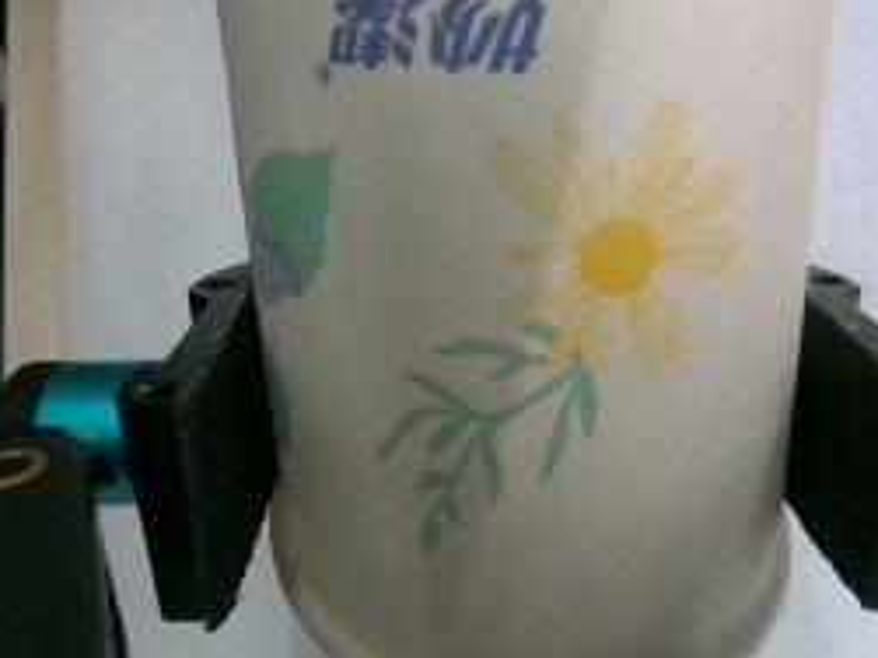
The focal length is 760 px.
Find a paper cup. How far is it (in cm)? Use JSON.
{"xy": [529, 99], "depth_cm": 6.3}
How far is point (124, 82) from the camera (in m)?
0.188
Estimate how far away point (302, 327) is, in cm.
7.7
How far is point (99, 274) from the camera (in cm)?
16.9
